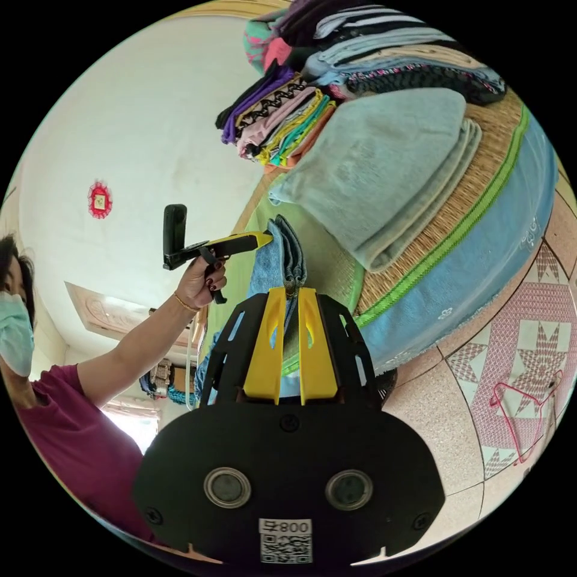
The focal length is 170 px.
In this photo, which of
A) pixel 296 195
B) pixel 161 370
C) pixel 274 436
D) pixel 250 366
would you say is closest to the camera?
pixel 274 436

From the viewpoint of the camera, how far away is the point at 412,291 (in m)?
0.175

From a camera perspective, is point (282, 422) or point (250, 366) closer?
point (282, 422)

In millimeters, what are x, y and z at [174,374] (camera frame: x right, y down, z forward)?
(-2017, 1403, 2320)

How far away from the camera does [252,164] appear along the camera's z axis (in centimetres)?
89.8

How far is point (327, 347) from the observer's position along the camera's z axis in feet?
0.253

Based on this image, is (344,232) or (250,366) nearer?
(250,366)

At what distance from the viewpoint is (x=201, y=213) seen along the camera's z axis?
105.7cm

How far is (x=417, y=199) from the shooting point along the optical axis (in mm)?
153

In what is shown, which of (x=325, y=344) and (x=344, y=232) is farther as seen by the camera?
(x=344, y=232)

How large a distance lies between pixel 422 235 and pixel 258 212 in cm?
76.0

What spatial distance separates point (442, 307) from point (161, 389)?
3631 mm

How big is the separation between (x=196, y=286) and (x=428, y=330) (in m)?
0.414

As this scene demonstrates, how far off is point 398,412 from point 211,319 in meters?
1.231

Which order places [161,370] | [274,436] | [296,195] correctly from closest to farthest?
[274,436]
[296,195]
[161,370]

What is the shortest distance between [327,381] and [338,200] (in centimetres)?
24.0

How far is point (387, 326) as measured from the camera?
21.2cm

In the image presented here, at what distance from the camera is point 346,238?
20.0cm

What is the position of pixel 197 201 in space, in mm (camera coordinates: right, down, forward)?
(-657, -637, 981)

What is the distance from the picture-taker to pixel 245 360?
0.227ft

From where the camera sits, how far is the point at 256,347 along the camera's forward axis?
76 millimetres

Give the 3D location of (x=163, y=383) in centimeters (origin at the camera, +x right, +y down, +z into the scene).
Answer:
(-211.1, 150.3, 208.8)

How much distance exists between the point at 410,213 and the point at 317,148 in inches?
15.76
